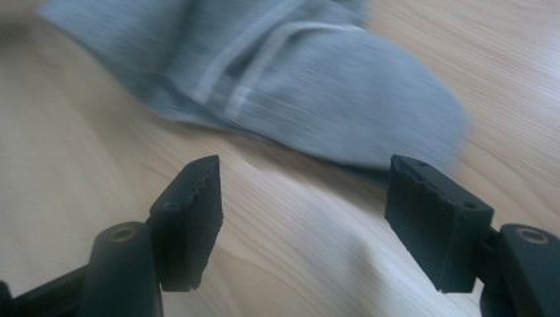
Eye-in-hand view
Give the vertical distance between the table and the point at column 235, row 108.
It's 1.7 centimeters up.
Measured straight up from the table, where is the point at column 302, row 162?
Its height is 0.0 centimeters.
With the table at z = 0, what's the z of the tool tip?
I'd estimate 4.0 centimeters.
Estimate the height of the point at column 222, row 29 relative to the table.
It's 4.0 centimeters up.
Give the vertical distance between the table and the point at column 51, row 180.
It's 0.0 centimeters up.
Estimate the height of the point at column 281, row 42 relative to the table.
Its height is 3.5 centimeters.
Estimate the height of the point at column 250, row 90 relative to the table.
It's 2.3 centimeters up.
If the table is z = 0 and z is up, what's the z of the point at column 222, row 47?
It's 3.4 centimeters up.
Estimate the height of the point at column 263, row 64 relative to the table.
Its height is 2.9 centimeters.
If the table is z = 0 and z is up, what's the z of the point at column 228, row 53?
Its height is 3.2 centimeters.
